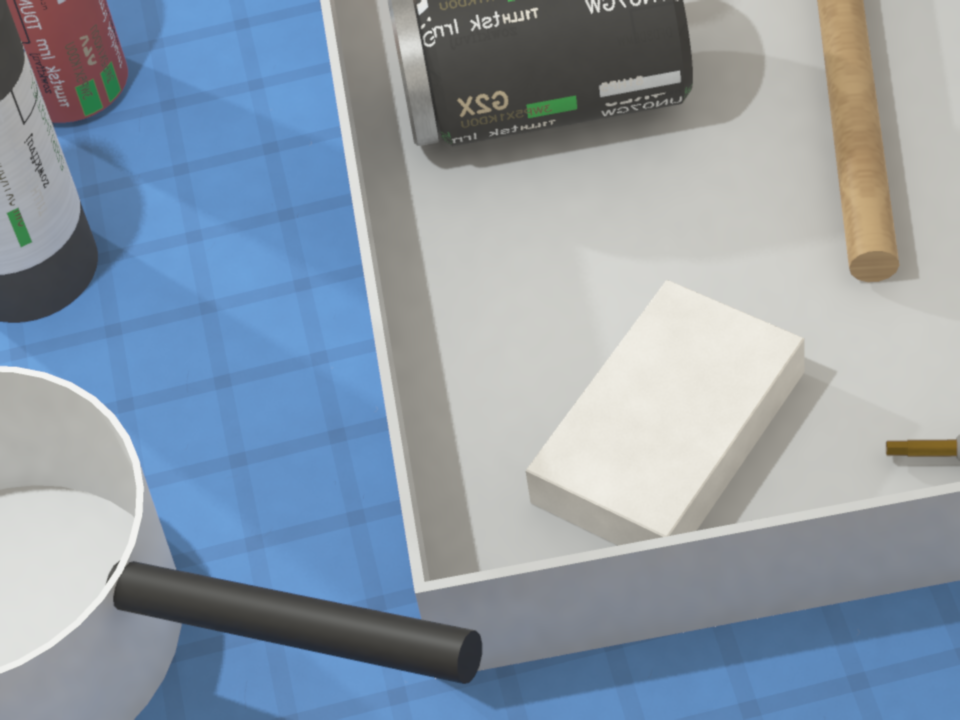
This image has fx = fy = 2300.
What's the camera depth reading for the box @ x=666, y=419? Roughly 108.3 cm.
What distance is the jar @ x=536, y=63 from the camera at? Roughly 117.7 cm.
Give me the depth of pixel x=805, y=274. Roughly 116.3 cm.
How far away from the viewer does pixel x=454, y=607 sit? Roughly 100.3 cm.
